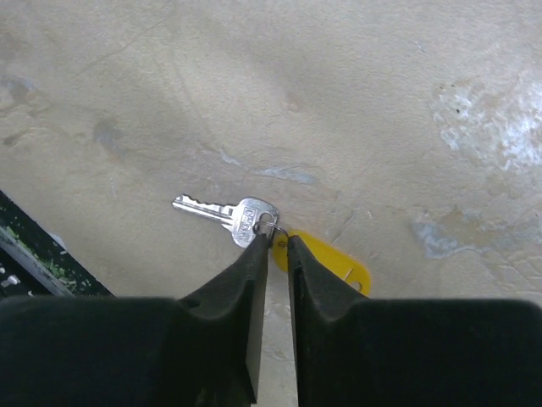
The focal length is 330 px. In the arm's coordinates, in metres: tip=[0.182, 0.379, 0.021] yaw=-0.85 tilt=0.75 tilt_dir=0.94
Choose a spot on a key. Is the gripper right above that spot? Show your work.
Key: pixel (240, 218)
Going straight down, the gripper lands at: (278, 238)
Error right in the picture ≈ -0.019 m
Error up in the picture ≈ 0.009 m
Picture right, in the arm's axes = (cos(yaw), sin(yaw)) = (cos(-0.85), sin(-0.85)) = (0.660, -0.751)
Picture up, in the arm's axes = (-sin(yaw), cos(yaw)) = (0.751, 0.660)
Move = error right · picture right + error up · picture up = -0.019 · (0.660, -0.751) + 0.009 · (0.751, 0.660) = (-0.006, 0.020) m
Target = tip + move = (0.182, 0.379) + (-0.006, 0.020) = (0.176, 0.399) m
Length of the move = √((-0.006)² + 0.020²) = 0.021 m
Lined up (within 0.02 m)? 0.021 ≥ 0.02, so no
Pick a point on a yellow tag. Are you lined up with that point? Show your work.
Yellow tag: pixel (343, 266)
Going straight down, the gripper lands at: (278, 238)
Error right in the picture ≈ 0.031 m
Error up in the picture ≈ -0.012 m
Picture right, in the arm's axes = (cos(yaw), sin(yaw)) = (cos(-0.85), sin(-0.85)) = (0.660, -0.751)
Picture up, in the arm's axes = (-sin(yaw), cos(yaw)) = (0.751, 0.660)
Move = error right · picture right + error up · picture up = 0.031 · (0.660, -0.751) + (-0.012) · (0.751, 0.660) = (0.011, -0.031) m
Target = tip + move = (0.182, 0.379) + (0.011, -0.031) = (0.193, 0.348) m
Length of the move = √(0.011² + (-0.031)²) = 0.033 m
Lined up (within 0.02 m)? 0.033 ≥ 0.02, so no
